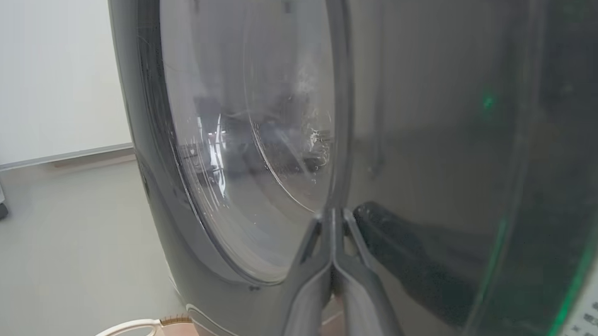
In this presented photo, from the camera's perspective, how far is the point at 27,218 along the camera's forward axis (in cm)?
83.5

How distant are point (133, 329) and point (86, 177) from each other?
0.874m

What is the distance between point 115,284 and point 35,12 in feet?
2.483

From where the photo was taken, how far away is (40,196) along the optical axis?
0.943 meters

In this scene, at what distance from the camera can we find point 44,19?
0.896m

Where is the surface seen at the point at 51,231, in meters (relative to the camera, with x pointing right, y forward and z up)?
(-0.621, 0.788, -0.159)

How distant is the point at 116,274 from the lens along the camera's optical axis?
0.655 meters

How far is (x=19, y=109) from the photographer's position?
3.005 ft

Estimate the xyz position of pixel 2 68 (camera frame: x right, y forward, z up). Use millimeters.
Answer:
(-778, 870, 261)

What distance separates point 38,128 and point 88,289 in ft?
1.978

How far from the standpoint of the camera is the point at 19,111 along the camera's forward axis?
3.015 ft

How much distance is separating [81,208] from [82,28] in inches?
20.07

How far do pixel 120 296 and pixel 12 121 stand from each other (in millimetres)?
668

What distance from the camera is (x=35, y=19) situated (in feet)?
2.904

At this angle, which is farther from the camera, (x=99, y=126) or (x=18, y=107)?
(x=99, y=126)

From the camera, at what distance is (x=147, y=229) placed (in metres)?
0.812

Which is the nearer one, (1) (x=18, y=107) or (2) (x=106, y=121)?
(1) (x=18, y=107)

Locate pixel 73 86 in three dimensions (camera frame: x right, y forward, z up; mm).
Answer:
(-665, 983, 237)

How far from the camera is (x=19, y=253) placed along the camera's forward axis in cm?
70.2

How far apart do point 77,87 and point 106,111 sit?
9.8cm
